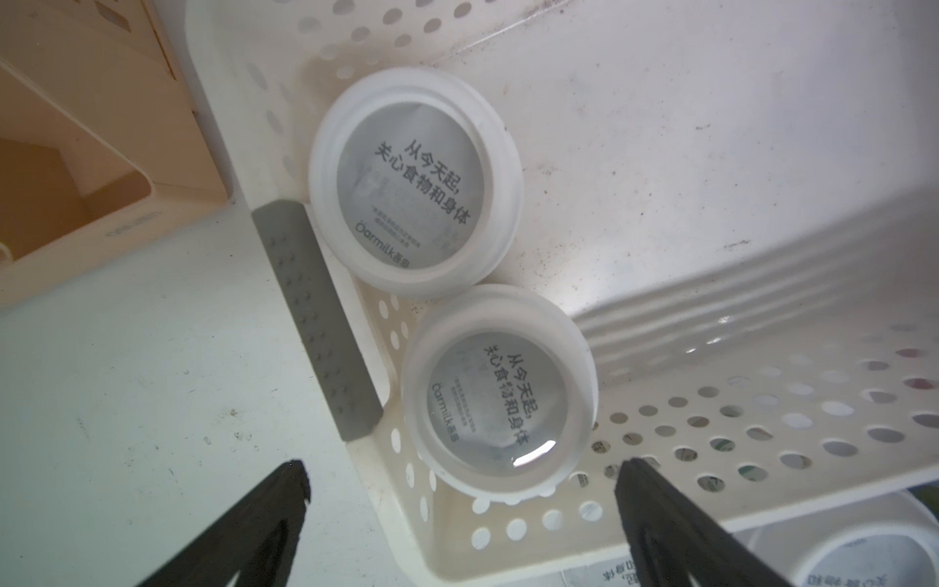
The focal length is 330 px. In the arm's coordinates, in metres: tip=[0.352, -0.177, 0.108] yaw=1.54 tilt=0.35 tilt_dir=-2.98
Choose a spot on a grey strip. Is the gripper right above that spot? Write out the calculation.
Grey strip: pixel (315, 326)
Where the gripper would land: (468, 426)
Gap right in the image ≈ -0.050 m
Gap up in the image ≈ 0.037 m
Image right, in the arm's axes = (cos(yaw), sin(yaw)) = (cos(1.54), sin(1.54)) = (0.031, 1.000)
Image up, in the arm's axes = (-sin(yaw), cos(yaw)) = (-1.000, 0.031)
Move = gap right * image right + gap up * image up = -0.050 * (0.031, 1.000) + 0.037 * (-1.000, 0.031) = (-0.039, -0.049) m
New position = tip + move = (0.352, -0.177) + (-0.039, -0.049) = (0.313, -0.226) m
Distance to move = sqrt((-0.039)^2 + (-0.049)^2) = 0.063 m
Lined up (within 0.02 m)? 0.063 >= 0.02, so no
